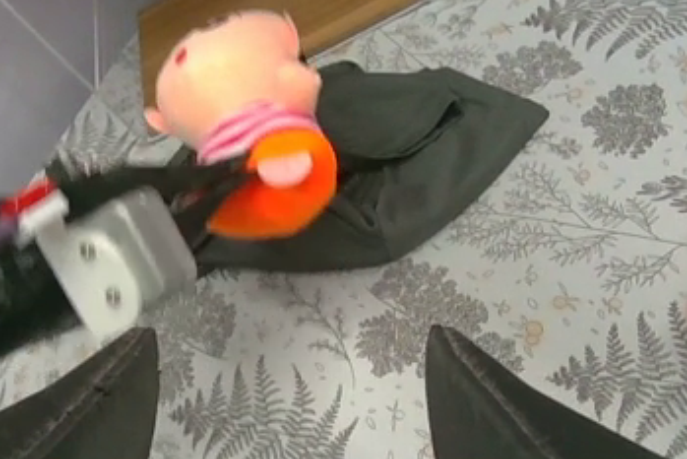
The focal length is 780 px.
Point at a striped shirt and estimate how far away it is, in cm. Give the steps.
Position in the image: (233, 138)
Edges: (204, 143), (301, 112)
Span in the image = √((301 - 204)² + (143 - 112)²) = 102 px
Real span ≈ 6.1 cm
Distance from the camera = focal length · real span / span in the image = 780 · 6.1 / 102 = 46.6 cm
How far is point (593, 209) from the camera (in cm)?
52.2
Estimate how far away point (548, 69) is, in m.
0.592
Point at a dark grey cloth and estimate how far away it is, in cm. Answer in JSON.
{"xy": [426, 138], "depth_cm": 60.6}
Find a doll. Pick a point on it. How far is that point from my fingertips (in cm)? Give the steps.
Where the fingertips would meet: pixel (290, 344), depth ≈ 14.9 cm
Doll: pixel (239, 93), depth ≈ 47.0 cm
Ahead = object depth - fingertip depth = 47.0 - 14.9 = 32.1 cm
Right of the fingertips ≈ -3.4 cm
Down from the fingertips ≈ -11.1 cm
Total distance = √(ahead² + right² + down²) = √(32.1² + (-3.4)² + (-11.1)²) = 34.1 cm
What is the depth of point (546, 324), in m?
0.500
